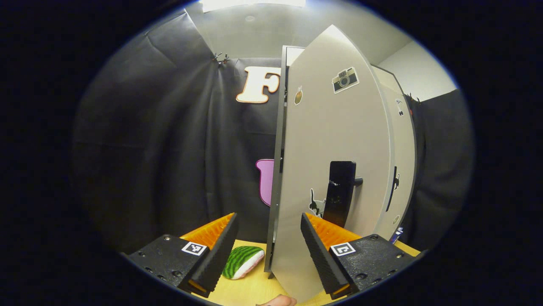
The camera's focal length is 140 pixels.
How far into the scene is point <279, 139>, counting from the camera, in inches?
Around 12 in.
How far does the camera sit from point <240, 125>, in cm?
The camera is 66 cm from point <240, 125>.
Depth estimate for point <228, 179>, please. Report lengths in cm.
Around 66 cm.
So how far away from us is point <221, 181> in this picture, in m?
I'd estimate 0.65 m.
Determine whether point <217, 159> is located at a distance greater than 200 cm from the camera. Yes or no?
No
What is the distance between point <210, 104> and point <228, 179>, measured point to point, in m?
Best guess: 0.46 m.
